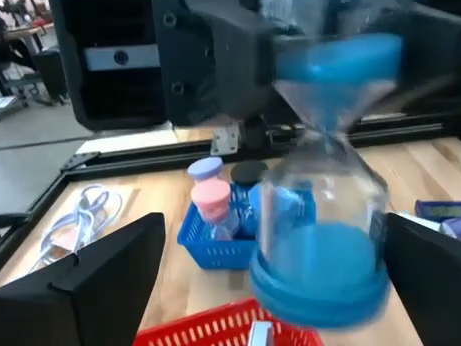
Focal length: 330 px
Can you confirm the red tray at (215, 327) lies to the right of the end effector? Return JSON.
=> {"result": false}
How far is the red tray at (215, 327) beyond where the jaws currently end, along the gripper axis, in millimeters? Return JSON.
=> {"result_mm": 124}
